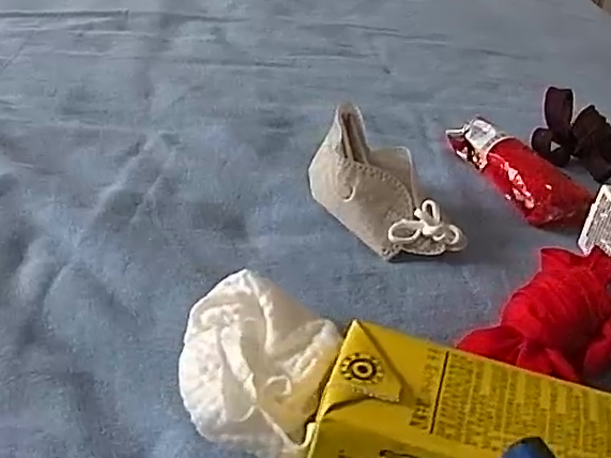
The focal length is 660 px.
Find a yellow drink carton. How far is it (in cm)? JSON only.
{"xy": [442, 427], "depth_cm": 15.9}
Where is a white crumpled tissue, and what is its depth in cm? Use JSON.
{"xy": [256, 366], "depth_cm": 19.5}
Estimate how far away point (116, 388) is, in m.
0.23
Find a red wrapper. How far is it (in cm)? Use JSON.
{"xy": [521, 178], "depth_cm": 32.9}
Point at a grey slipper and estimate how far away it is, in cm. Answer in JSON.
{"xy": [371, 194], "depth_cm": 29.3}
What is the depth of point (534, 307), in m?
0.23
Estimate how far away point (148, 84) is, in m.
0.44
